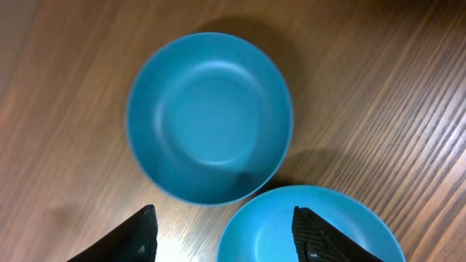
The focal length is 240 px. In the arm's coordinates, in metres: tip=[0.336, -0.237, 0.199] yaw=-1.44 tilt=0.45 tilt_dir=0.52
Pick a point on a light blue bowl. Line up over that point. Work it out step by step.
Light blue bowl: pixel (209, 113)
Spot straight below the gripper: (261, 155)
Gap right in the image ≈ -0.071 m
Gap up in the image ≈ 0.054 m
Image right, in the arm's axes = (cos(yaw), sin(yaw)) = (cos(-1.44), sin(-1.44)) = (0.130, -0.991)
Image up, in the arm's axes = (-sin(yaw), cos(yaw)) = (0.991, 0.130)
Move = gap right × image right + gap up × image up = -0.071 × (0.130, -0.991) + 0.054 × (0.991, 0.130) = (0.044, 0.077) m
Goal = tip + move = (0.336, -0.237) + (0.044, 0.077) = (0.380, -0.160) m
Length of the move = √(0.044² + 0.077²) = 0.089 m
Lined up before the move (within 0.02 m)? 0.089 ≥ 0.02, so no
